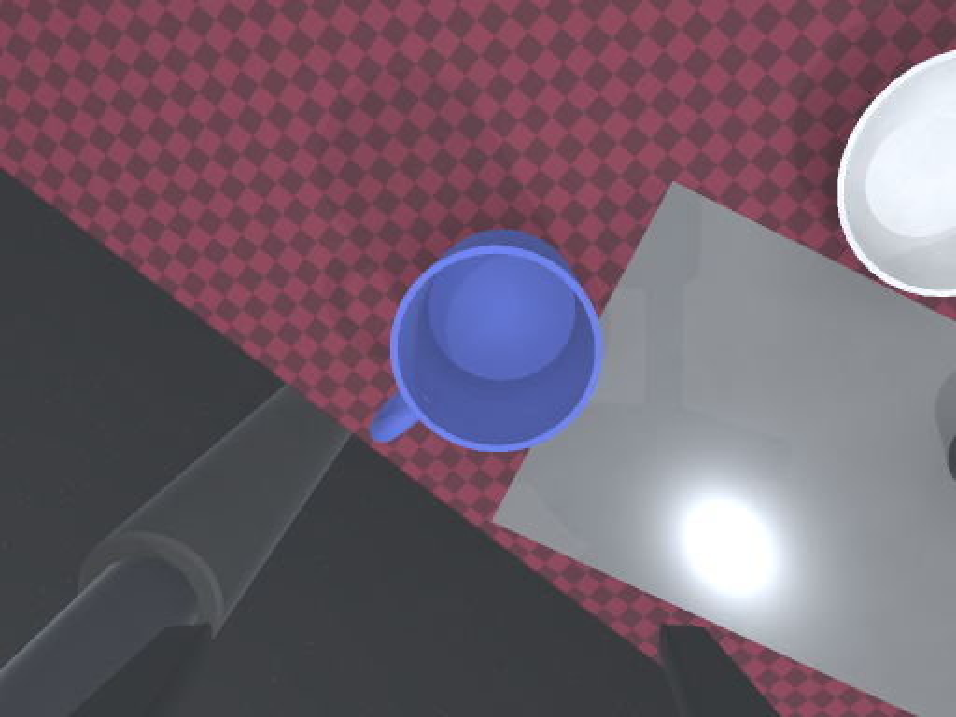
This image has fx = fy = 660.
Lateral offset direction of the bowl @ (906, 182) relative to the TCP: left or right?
right
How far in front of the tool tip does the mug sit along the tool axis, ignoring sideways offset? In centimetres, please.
approximately 24.2 cm
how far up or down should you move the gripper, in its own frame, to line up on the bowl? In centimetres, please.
7.8 cm up
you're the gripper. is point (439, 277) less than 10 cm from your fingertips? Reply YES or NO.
NO
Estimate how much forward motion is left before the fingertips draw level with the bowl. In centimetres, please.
approximately 23.5 cm
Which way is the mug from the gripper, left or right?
right
